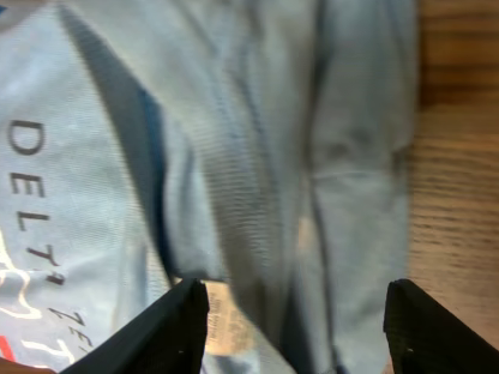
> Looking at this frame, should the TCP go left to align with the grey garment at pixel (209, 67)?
yes
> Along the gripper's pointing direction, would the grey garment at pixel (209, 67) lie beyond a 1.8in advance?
no
